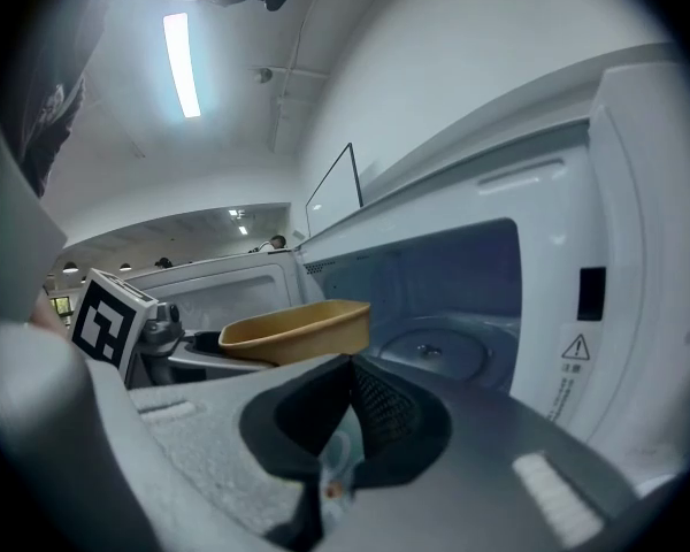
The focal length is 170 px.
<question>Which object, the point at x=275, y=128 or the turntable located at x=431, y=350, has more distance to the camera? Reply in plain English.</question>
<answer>Of the point at x=275, y=128 and the turntable located at x=431, y=350, the camera is farther from the point at x=275, y=128.</answer>
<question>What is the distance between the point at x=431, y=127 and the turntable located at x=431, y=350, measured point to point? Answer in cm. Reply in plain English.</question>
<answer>The direct distance between the point at x=431, y=127 and the turntable located at x=431, y=350 works out to 95.6 cm.</answer>
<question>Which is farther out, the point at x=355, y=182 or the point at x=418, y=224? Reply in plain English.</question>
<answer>Seen from the camera, of the point at x=355, y=182 and the point at x=418, y=224 the further one is the point at x=355, y=182.</answer>
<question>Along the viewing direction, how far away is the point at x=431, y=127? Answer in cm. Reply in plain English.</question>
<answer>Relative to the camera, the point at x=431, y=127 sits at a depth of 61.8 cm.</answer>
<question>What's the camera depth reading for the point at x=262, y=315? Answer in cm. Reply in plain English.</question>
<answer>Relative to the camera, the point at x=262, y=315 sits at a depth of 23.3 cm.</answer>
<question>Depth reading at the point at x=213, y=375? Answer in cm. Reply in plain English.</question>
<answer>Seen from the camera, the point at x=213, y=375 lies at a depth of 10.5 cm.</answer>
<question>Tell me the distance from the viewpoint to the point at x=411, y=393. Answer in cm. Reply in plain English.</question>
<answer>The range from the camera to the point at x=411, y=393 is 6.7 cm.</answer>
